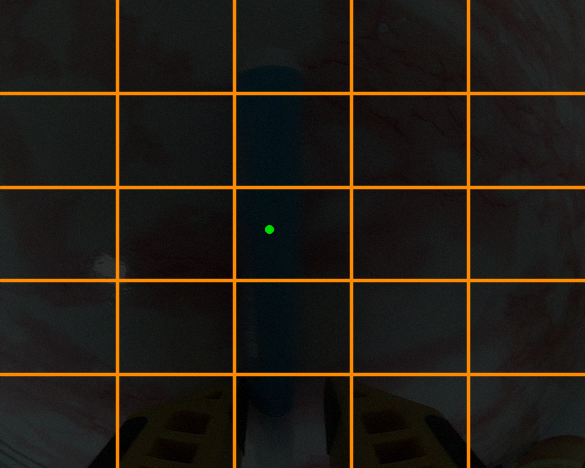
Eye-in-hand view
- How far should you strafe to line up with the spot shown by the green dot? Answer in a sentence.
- To line the gripper up with the spot shown by the green dot, it needs to move 2 mm right.
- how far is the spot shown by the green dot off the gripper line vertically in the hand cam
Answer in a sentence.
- From the hand camera's perspective, the spot shown by the green dot is offset from the gripper centerline by 53 mm up.
